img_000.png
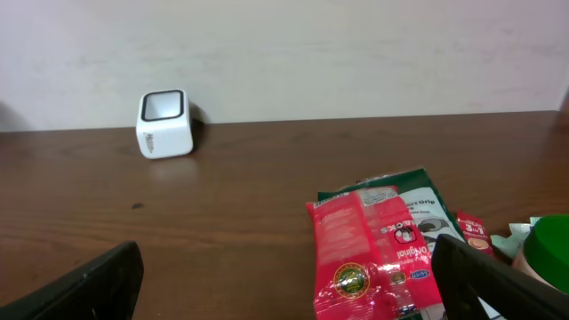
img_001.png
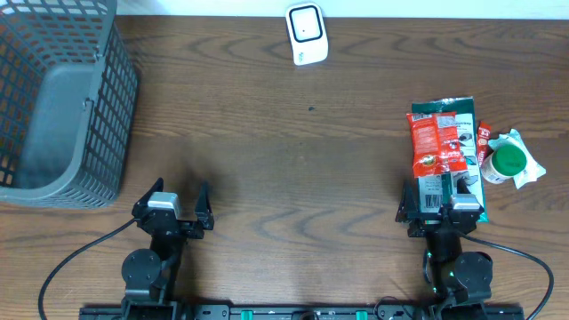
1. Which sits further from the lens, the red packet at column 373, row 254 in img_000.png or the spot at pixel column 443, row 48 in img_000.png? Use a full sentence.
Of the spot at pixel column 443, row 48 in img_000.png and the red packet at column 373, row 254 in img_000.png, the camera is farther from the spot at pixel column 443, row 48 in img_000.png.
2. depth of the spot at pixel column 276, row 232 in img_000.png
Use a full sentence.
The image puts the spot at pixel column 276, row 232 in img_000.png at a depth of 33.8 cm.
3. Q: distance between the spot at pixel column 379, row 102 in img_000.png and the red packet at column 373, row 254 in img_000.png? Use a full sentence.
Measured point to point, the spot at pixel column 379, row 102 in img_000.png and the red packet at column 373, row 254 in img_000.png are 41.4 cm apart.
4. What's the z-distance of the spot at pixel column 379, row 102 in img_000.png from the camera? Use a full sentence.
The spot at pixel column 379, row 102 in img_000.png lies at roughly 58.8 cm from the camera.
